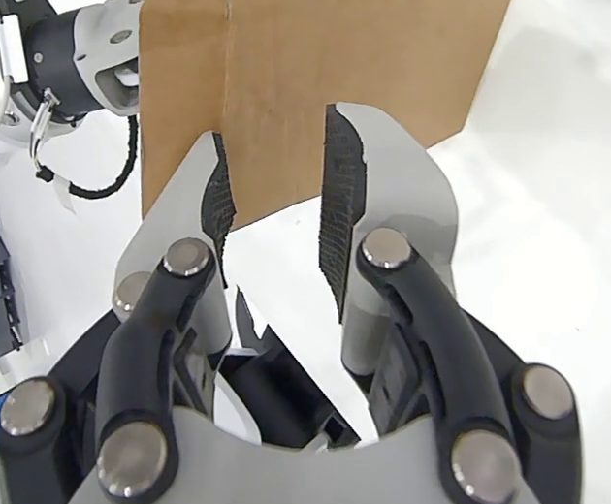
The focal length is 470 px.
Query: From where this photo was taken, how far away is the carton at pixel (338, 58) (centimeters)? Round it. Just the number.
Result: 13
Query: Distance of pixel (282, 387) from the lens (centimeters)? Round it. Just the number.
Result: 84
Query: Depth to pixel (513, 57), please. Report lengths in centimeters. Round it. Just the number.
Result: 21
Query: How far away from the viewer does pixel (221, 26) sit (centimeters)? Round it. Just the number.
Result: 11
Query: Estimate, in the real 3D scene, the distance from the carton at pixel (338, 58) to pixel (27, 207). Report lengths in centimeters. Round it. Just the number.
Result: 344
Query: Next: pixel (15, 312) or pixel (61, 312), which is closer to the camera?
Result: pixel (61, 312)
